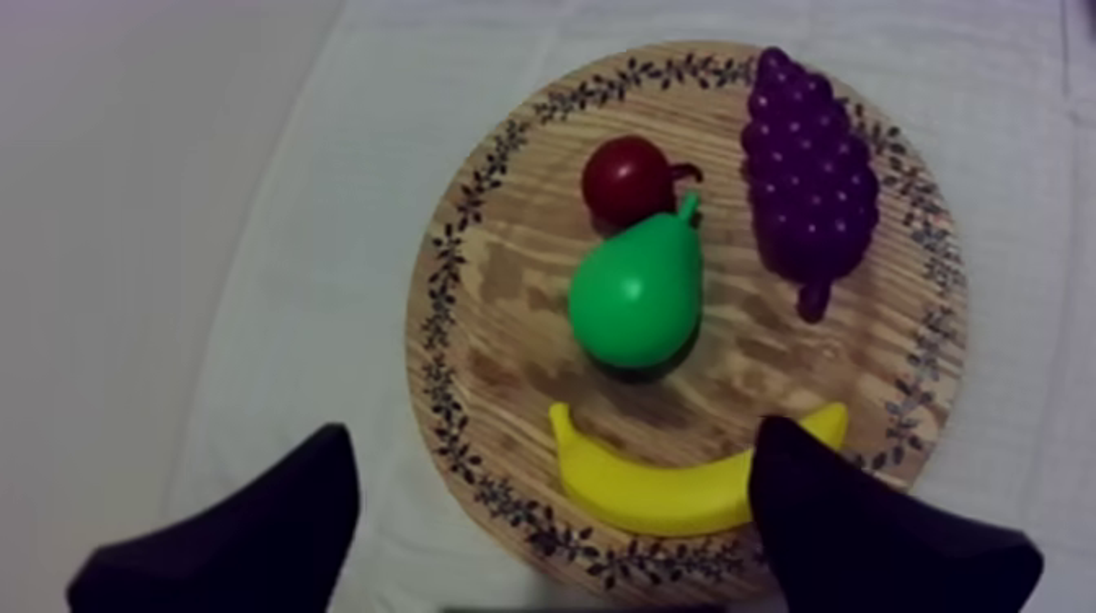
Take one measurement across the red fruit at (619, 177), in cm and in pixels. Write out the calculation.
Actual size ≈ 5.3 cm
Edges: (590, 161), (674, 207)
Apparent size = √((674 − 590)² + (207 − 161)²) = 96 px
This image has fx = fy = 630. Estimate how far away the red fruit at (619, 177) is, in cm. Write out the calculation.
Depth = focal length × actual size / apparent size = 630 × 5.3 / 96 = 34.8 cm
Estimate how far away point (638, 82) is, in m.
0.382
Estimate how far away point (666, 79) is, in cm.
37.5
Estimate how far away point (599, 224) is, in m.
0.378
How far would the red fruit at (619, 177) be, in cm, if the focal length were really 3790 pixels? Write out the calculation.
Depth = focal length × actual size / apparent size = 3790 × 5.3 / 96 = 209.2 cm
